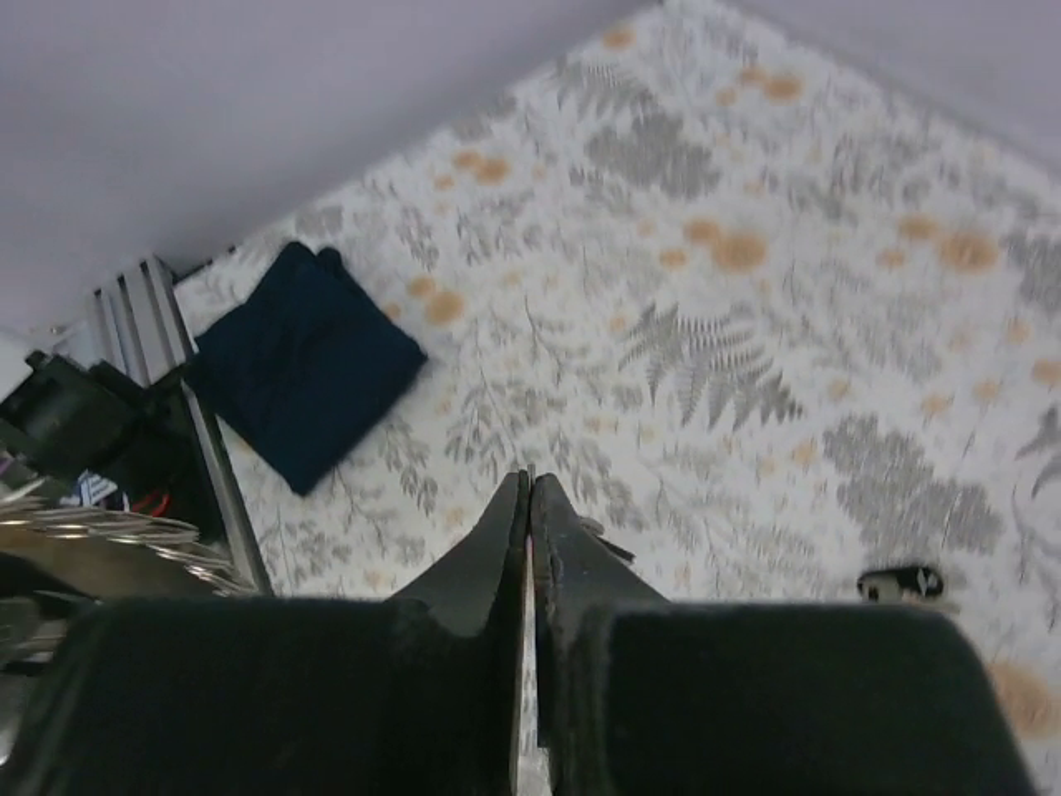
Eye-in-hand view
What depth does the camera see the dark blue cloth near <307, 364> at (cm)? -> 56.2 centimetres.
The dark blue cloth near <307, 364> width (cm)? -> 16.6 centimetres.
